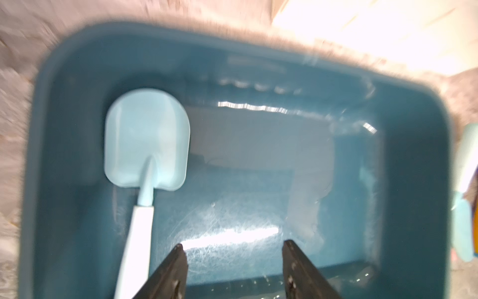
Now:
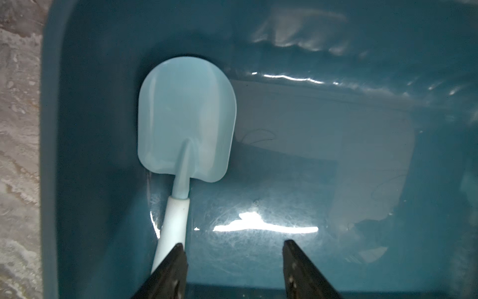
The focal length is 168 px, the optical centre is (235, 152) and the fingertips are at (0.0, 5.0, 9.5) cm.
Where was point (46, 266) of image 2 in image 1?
[22, 270]
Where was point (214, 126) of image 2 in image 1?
[173, 143]
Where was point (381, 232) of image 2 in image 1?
[320, 222]
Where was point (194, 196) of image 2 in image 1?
[158, 204]
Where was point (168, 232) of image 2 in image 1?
[134, 238]
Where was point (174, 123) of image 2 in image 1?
[138, 142]
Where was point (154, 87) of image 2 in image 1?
[120, 113]
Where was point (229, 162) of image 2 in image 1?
[187, 172]
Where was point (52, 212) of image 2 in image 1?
[32, 224]
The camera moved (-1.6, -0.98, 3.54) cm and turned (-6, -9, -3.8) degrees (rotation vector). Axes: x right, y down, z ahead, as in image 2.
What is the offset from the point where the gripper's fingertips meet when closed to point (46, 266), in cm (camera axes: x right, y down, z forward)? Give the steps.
Same point in image 1: (22, 270)
Lens distortion: small
Without the rotation = (22, 270) rotated by (6, 9, 3.8) degrees = (83, 220)
Shift in y = 220 − 266 = -46 px
Pixels from centre = 220 − 152 = 68 px
Depth = (focal length × move down − pixels from centre × move ahead) ÷ shift = (168 × (-0.98) − 68 × 3.54) ÷ (-46) = (-164.64 − 240.72) ÷ (-46) = -405.36 ÷ (-46) = 8.8 cm
Right of the camera ≈ -10.0 cm
Down from the camera ≈ 5.6 cm
From the fingertips = (right, down, depth) − fingertips = (-10.0, 5.6, 8.8) − (0.0, 5.0, 9.5) = (-10.0, 0.6, -0.7) cm
Between the fingers? no
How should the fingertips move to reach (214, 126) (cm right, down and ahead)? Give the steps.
Same point in image 1: (173, 143)
Lens distortion: small
Without the rotation = (173, 143) rotated by (6, 9, 3.8) degrees = (202, 123)
Shift in x = 202 − 214 = -12 px
Pixels from centre = 202 − 235 = -33 px
Depth = (focal length × move right − pixels from centre × move ahead) ÷ shift = (168 × (-1.6) − (-33) × 3.54) ÷ (-12) = (-268.8 − (-116.82)) ÷ (-12) = -151.98 ÷ (-12) = 12.7 cm
Right of the camera = (x − centre x) × depth ÷ focal length = (214 − 235) × 12.7 ÷ 168 = -1.6 cm
Down from the camera = (y − centre y) × depth ÷ focal length = (126 − 152) × 12.7 ÷ 168 = -2.0 cm
From the fingertips = (right, down, depth) − fingertips = (-1.6, -2.0, 12.7) − (0.0, 5.0, 9.5) = (-1.6, -7.0, 3.2) cm
Between the fingers? no
